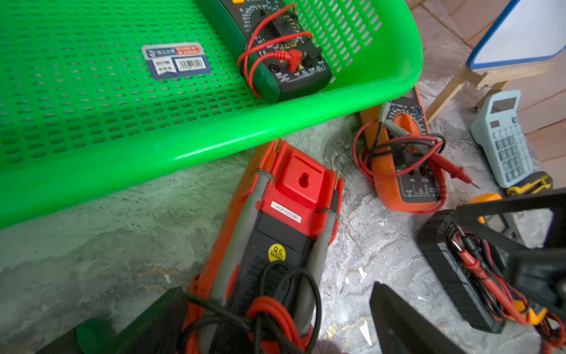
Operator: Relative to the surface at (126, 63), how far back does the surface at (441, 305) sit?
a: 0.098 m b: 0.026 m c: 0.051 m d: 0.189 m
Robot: c
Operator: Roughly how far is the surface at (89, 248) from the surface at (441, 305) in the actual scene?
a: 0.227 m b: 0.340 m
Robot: b
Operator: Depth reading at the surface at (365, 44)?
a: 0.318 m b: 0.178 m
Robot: b
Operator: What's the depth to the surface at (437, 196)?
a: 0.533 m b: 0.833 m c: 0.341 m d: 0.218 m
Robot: d
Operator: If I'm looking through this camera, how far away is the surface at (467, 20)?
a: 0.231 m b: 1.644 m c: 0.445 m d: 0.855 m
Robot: c
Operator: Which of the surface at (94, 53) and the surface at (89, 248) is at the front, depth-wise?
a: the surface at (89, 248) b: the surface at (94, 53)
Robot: a
